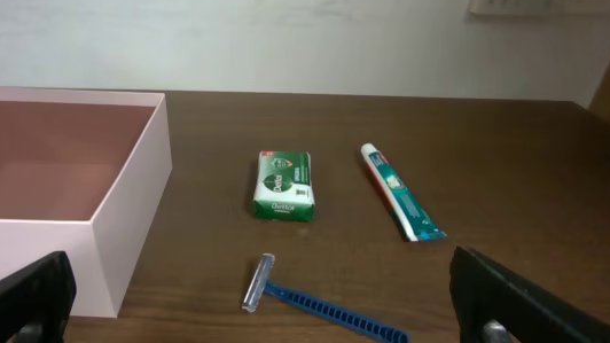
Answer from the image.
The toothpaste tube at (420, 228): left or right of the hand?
right
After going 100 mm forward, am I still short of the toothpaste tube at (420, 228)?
yes
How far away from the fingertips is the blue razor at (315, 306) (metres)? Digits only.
0.202
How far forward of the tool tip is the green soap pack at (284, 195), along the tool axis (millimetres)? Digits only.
221
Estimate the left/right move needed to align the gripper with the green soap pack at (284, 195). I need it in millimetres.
right by 29
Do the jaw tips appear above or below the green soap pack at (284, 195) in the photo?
below
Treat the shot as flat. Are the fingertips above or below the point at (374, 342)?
above
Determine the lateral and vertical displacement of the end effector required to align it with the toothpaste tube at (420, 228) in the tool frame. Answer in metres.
right by 0.151, down by 0.145
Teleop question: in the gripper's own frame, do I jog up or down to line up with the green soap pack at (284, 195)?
down
